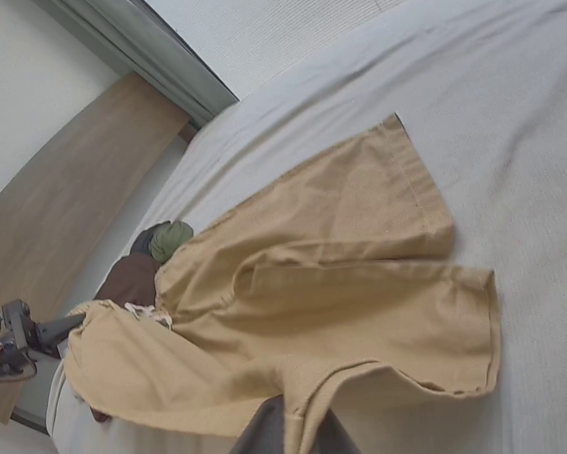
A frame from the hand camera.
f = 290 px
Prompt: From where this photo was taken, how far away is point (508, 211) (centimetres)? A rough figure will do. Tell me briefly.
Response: Somewhere near 19 centimeters.

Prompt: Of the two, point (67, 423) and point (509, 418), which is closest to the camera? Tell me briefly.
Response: Point (509, 418).

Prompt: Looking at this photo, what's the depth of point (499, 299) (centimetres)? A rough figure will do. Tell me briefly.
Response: Around 16 centimeters.

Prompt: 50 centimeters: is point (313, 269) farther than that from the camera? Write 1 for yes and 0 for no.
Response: 0

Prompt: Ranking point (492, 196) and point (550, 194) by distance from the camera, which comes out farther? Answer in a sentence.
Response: My answer is point (492, 196).

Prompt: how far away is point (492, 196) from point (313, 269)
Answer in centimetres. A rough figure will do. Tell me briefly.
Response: Best guess: 16 centimeters.

